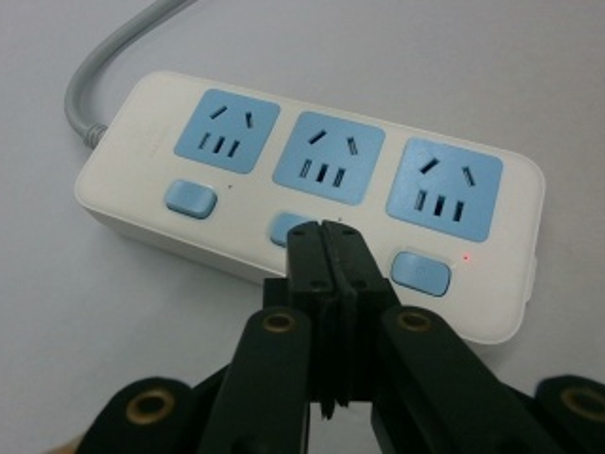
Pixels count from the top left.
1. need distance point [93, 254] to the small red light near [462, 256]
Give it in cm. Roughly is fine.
15 centimeters.
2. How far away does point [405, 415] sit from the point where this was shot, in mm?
65 millimeters.
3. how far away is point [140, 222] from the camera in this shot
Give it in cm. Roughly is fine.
15 centimeters.
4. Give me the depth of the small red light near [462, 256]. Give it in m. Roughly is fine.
0.13 meters.
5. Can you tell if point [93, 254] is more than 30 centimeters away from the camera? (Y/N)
N.
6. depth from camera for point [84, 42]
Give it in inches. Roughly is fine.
9 inches.
